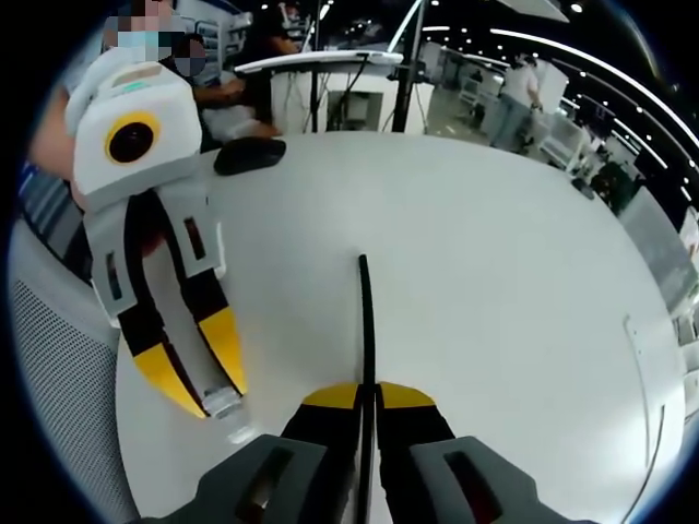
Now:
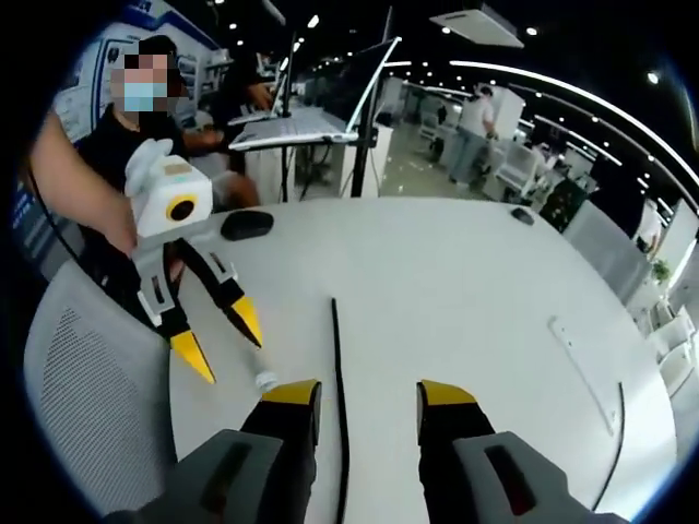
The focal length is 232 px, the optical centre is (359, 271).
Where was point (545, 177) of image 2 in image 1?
[588, 158]
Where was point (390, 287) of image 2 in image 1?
[453, 245]
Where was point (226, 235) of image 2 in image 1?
[220, 170]
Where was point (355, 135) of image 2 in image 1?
[399, 57]
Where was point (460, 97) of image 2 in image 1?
[501, 67]
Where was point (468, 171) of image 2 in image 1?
[511, 139]
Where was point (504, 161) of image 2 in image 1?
[548, 133]
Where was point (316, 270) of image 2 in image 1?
[339, 210]
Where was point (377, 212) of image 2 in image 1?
[426, 150]
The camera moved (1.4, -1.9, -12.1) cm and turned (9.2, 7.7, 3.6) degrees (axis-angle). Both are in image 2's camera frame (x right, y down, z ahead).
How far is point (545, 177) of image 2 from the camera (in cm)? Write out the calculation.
Match in image 1: (588, 158)
Lens distortion: too large to triangulate
Depth by eye ≈ 220.3 cm
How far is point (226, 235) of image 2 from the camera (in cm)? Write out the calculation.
Match in image 1: (220, 170)
Lens distortion: too large to triangulate
Depth by eye ≈ 35.0 cm
